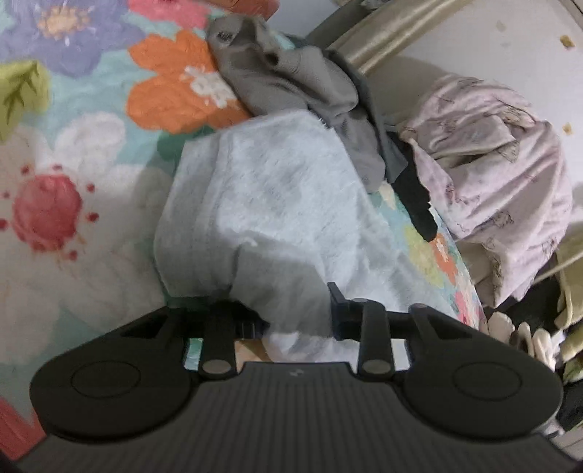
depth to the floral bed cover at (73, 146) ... 10.7 cm
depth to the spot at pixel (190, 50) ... 21.2 cm
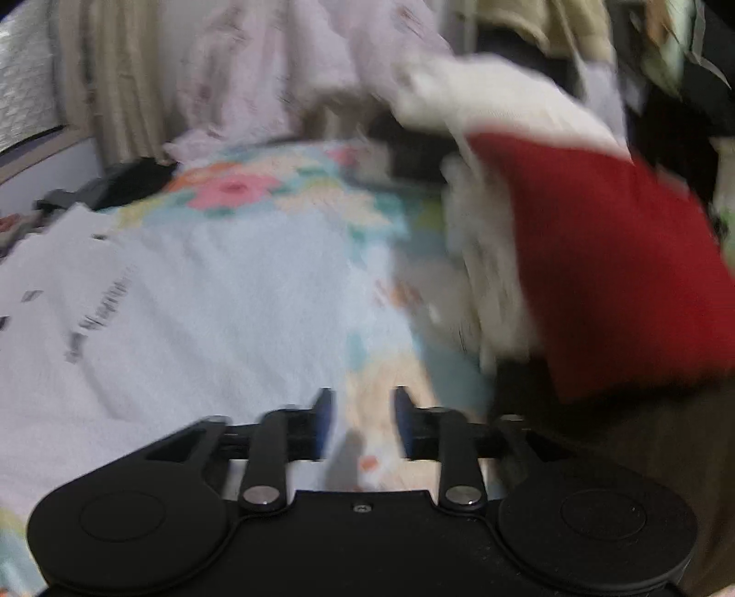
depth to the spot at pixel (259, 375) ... 22.4 cm
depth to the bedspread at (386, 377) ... 22.5 cm
